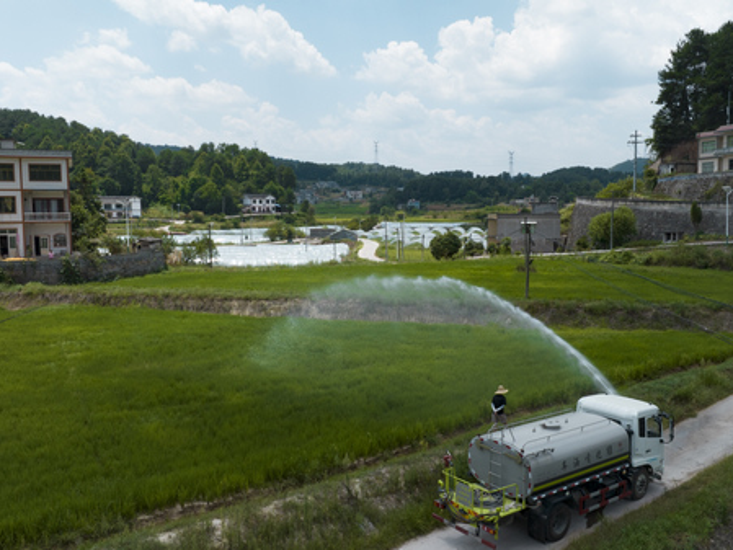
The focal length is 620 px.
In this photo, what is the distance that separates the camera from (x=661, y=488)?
15.9 m

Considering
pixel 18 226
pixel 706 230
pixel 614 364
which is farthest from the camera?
pixel 706 230

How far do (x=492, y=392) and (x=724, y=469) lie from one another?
8.28 m

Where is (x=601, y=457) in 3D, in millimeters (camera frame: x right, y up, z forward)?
(5432, -4223, 14228)

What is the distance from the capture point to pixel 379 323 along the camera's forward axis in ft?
124

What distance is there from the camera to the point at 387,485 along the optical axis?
15.4 meters

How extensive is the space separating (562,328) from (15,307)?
39.9m

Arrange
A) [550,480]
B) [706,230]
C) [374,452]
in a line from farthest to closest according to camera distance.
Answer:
[706,230] > [374,452] > [550,480]

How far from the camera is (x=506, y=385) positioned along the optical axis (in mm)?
23811

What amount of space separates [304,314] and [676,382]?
2479cm

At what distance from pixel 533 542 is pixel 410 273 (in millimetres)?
42820

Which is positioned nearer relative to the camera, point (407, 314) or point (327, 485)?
point (327, 485)

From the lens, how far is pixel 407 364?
26.9 m

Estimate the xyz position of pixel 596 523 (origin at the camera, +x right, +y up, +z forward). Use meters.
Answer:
(5.30, -5.71, 14.17)

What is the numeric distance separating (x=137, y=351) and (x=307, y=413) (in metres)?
13.0

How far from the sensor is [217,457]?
55.8 ft

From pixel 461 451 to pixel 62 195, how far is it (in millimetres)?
57780

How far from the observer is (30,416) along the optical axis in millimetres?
20563

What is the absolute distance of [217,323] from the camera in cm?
3739

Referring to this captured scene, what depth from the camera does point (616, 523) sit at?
1373 cm

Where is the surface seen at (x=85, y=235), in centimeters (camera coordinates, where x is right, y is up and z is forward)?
(-3043, 424, 6844)

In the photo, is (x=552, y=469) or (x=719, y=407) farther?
(x=719, y=407)
